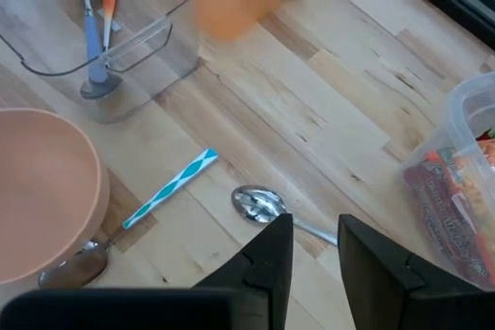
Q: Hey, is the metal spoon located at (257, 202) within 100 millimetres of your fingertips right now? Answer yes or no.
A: no
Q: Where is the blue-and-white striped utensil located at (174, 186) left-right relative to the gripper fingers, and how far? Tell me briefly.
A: Close to 132 millimetres left.
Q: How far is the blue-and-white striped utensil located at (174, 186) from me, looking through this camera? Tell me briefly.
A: It's roughly 326 millimetres from the lens.
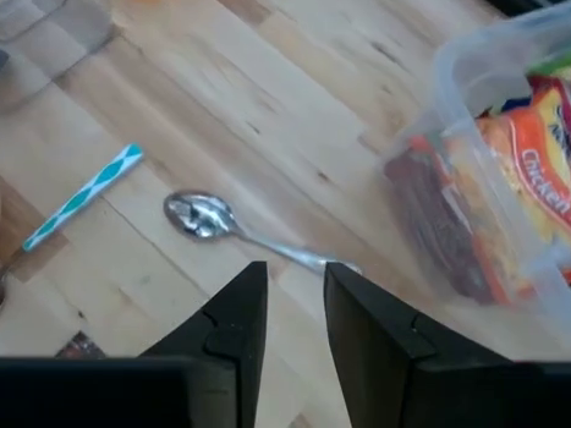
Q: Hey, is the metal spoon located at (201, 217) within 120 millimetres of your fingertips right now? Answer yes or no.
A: no
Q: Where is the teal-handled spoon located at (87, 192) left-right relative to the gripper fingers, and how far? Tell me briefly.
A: Close to 152 millimetres left.
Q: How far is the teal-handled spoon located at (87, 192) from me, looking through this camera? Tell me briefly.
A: It's roughly 321 millimetres from the lens.
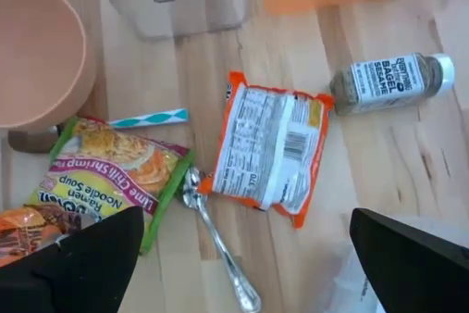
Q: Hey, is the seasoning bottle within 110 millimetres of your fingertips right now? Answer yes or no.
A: no
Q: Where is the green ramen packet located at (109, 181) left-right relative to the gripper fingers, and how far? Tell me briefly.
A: Close to 121 millimetres left.
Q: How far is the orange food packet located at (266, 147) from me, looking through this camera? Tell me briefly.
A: It's roughly 301 millimetres from the lens.
